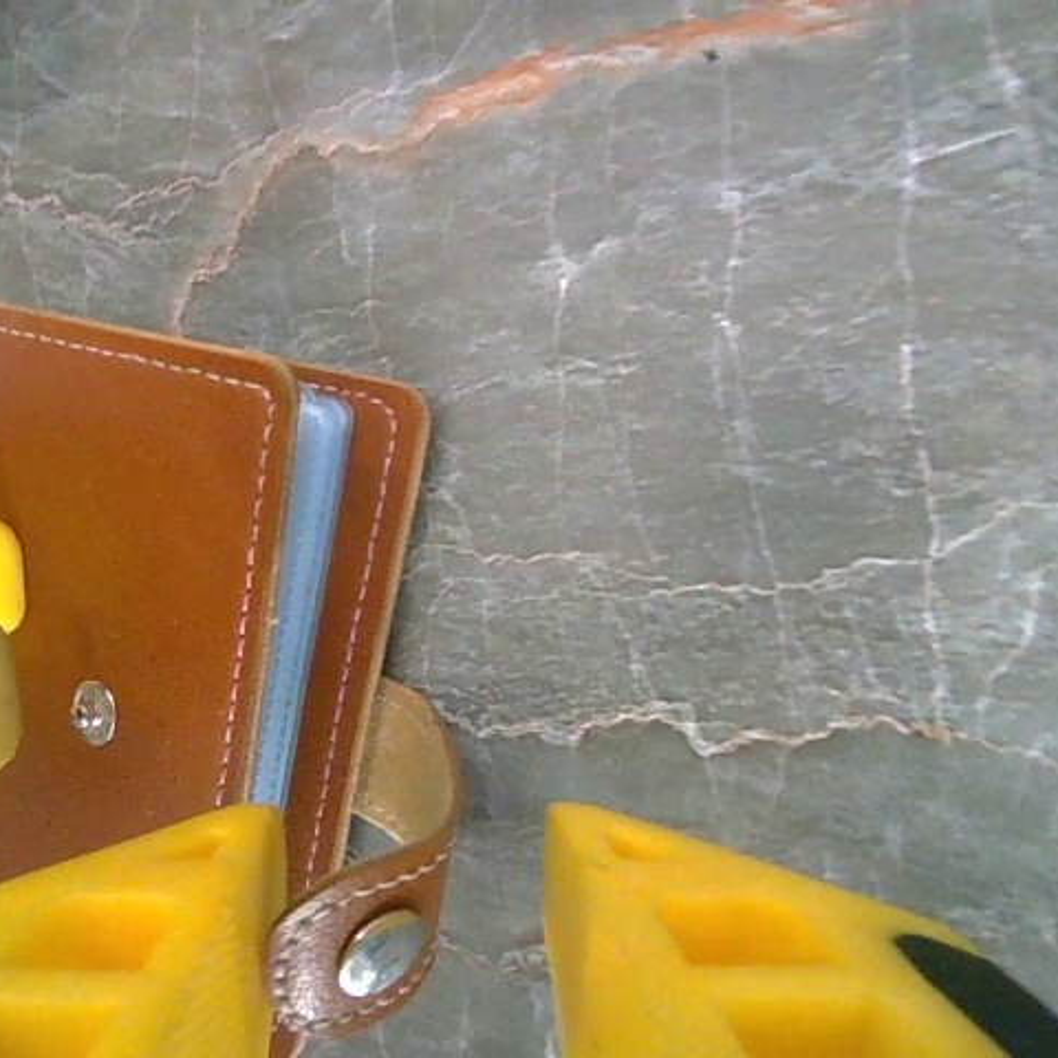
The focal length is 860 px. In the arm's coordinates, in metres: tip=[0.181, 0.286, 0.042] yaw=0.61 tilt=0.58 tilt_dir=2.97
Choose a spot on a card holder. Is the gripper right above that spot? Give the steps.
Card holder: at (139, 574)
Spot straight below the gripper: (415, 845)
Offset right in the image ≈ -0.039 m
Offset up in the image ≈ 0.027 m
Image right, in the arm's axes = (cos(yaw), sin(yaw)) = (cos(0.61), sin(0.61)) = (0.820, 0.573)
Image up, in the arm's axes = (-sin(yaw), cos(yaw)) = (-0.573, 0.820)
Move = offset right × image right + offset up × image up = -0.039 × (0.820, 0.573) + 0.027 × (-0.573, 0.820) = (-0.047, 0.000) m
New position = tip + move = (0.181, 0.286) + (-0.047, 0.000) = (0.134, 0.286) m
Distance to move = √((-0.047)² + 0.000²) = 0.047 m
Lined up (within 0.02 m)? 0.047 ≥ 0.02, so no
